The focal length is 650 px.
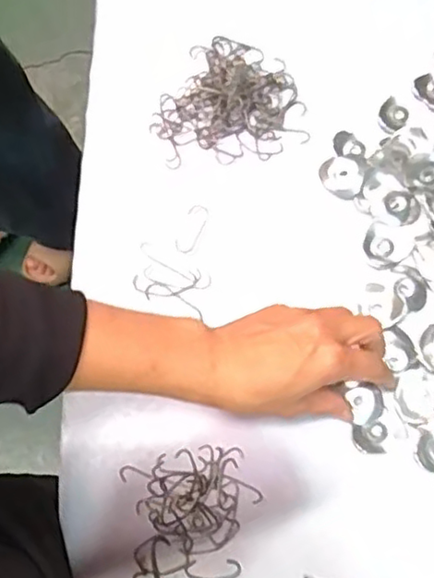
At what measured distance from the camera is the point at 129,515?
16.69 inches

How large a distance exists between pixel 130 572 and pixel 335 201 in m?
0.305

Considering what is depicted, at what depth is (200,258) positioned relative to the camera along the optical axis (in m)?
0.486

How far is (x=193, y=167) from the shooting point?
1.685 ft

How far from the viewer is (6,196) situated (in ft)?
3.269

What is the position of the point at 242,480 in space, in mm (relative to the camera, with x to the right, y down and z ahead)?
(17, 130, 432)

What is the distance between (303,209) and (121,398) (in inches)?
7.77

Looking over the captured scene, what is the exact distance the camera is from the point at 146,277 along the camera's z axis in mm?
482

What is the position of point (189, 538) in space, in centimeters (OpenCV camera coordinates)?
(-1.8, 16.6, 42.0)

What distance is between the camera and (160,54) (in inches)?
21.48

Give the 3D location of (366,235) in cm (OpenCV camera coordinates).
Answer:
(11.1, -3.9, 48.8)

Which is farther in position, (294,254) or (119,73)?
(119,73)

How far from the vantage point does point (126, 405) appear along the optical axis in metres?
0.447

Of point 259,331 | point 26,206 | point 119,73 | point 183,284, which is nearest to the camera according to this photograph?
point 259,331

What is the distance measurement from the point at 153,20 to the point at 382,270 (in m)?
0.284

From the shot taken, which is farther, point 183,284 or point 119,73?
point 119,73

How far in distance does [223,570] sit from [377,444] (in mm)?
133

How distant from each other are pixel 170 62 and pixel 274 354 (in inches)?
11.37

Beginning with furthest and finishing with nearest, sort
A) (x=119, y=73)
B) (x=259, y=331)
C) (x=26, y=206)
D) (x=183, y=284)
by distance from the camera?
(x=26, y=206)
(x=119, y=73)
(x=183, y=284)
(x=259, y=331)

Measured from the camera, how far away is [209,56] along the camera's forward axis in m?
0.546

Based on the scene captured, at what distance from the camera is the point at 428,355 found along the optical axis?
1.494ft

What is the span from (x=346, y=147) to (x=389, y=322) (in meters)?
0.144
